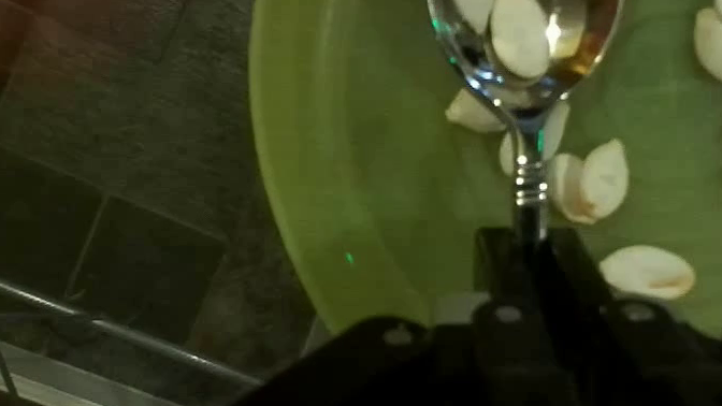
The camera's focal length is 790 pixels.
> What's the distance to the silvery spoon @ x=529, y=105 from the camera position?
A: 16.3 centimetres B: 10.9 centimetres C: 7.2 centimetres D: 24.5 centimetres
A
> What's the distance to the round green plate @ x=386, y=207 from the camera position?
A: 9.9 centimetres B: 18.5 centimetres C: 2.8 centimetres D: 5.3 centimetres
B
> What's the distance to point x=55, y=186 from the camera position?
A: 94.8 centimetres B: 140.1 centimetres
A
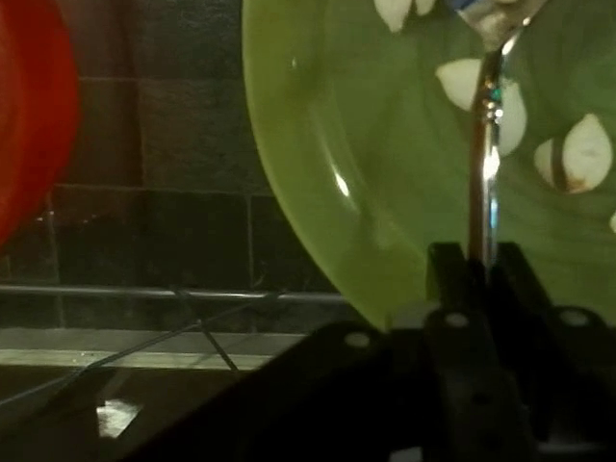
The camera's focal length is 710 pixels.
> What's the distance to the silvery spoon @ x=488, y=128 from the camera position?
A: 7.6 centimetres B: 16.1 centimetres
B
> What's the distance to the red bowl @ x=52, y=52 from the camera position?
A: 56.4 centimetres B: 10.2 centimetres C: 18.0 centimetres D: 31.9 centimetres
C
> What's the distance to point x=520, y=159 from the camera position?
A: 5.9 centimetres B: 18.6 centimetres C: 10.5 centimetres
B
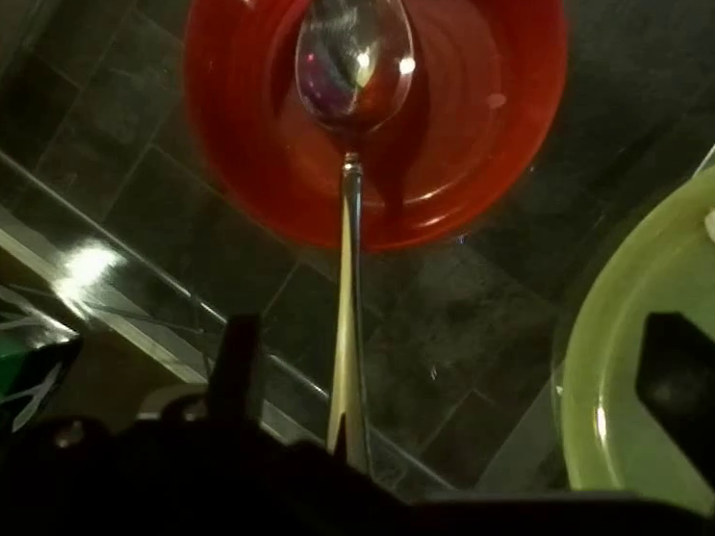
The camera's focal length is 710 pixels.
> What's the distance to the red bowl @ x=242, y=116 from the camera position?
A: 15.1 centimetres B: 45.3 centimetres C: 78.4 centimetres D: 26.1 centimetres
D
> What's the distance to the silvery spoon @ x=357, y=61 from the camera position?
A: 24.0 centimetres B: 40.6 centimetres
A
> What's the distance to point x=79, y=344 from the camera position?
A: 46.2 centimetres B: 28.7 centimetres
B
